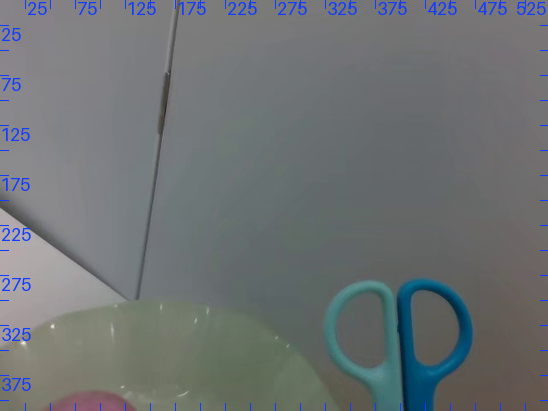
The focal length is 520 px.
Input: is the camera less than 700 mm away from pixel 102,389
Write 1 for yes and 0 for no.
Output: 1
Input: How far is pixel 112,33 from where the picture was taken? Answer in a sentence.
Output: The z-distance from the camera to pixel 112,33 is 418 mm.
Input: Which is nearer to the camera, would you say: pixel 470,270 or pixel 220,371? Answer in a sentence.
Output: Measured from the camera, the closer of pixel 470,270 and pixel 220,371 is pixel 470,270.
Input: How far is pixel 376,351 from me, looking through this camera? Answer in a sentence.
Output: Pixel 376,351 is at a depth of 326 mm.
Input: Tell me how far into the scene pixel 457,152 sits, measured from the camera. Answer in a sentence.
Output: Pixel 457,152 is at a depth of 274 mm.
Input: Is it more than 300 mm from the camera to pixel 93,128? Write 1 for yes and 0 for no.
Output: 1
